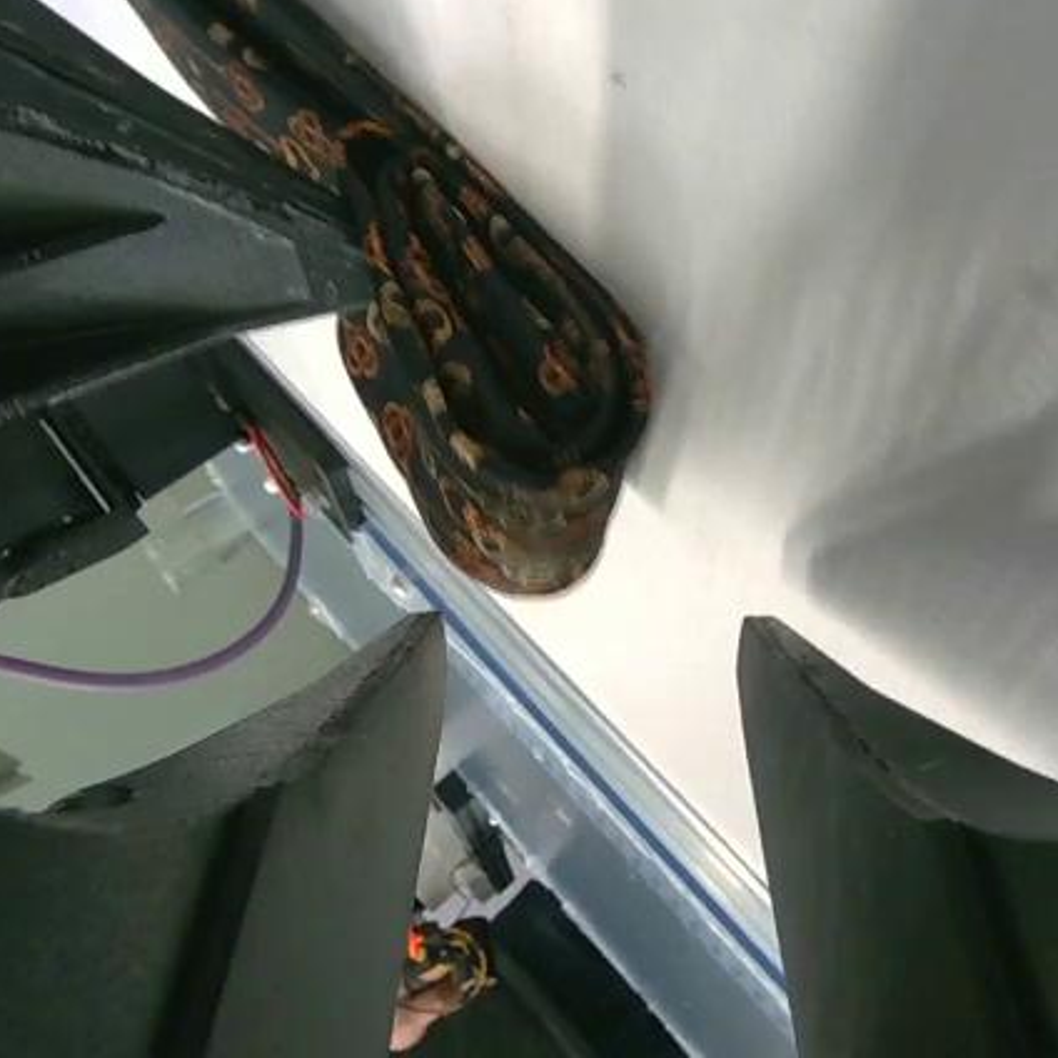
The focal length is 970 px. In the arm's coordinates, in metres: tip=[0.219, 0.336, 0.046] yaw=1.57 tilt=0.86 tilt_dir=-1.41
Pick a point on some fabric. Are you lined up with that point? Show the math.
Fabric: pixel (495, 365)
Where the gripper would land, going straight down: (740, 484)
Offset right in the picture: about -0.033 m
Offset up in the picture: about 0.019 m
Picture right, in the arm's axes = (cos(yaw), sin(yaw)) = (cos(1.57), sin(1.57)) = (0.001, 1.000)
Picture up, in the arm's axes = (-sin(yaw), cos(yaw)) = (-1.000, 0.001)
Move = offset right * picture right + offset up * picture up = -0.033 * (0.001, 1.000) + 0.019 * (-1.000, 0.001) = (-0.019, -0.033) m
Target = tip + move = (0.219, 0.336) + (-0.019, -0.033) = (0.200, 0.303) m
Distance to move = sqrt((-0.019)^2 + (-0.033)^2) = 0.038 m
Lined up (within 0.02 m)? 0.038 >= 0.02, so no
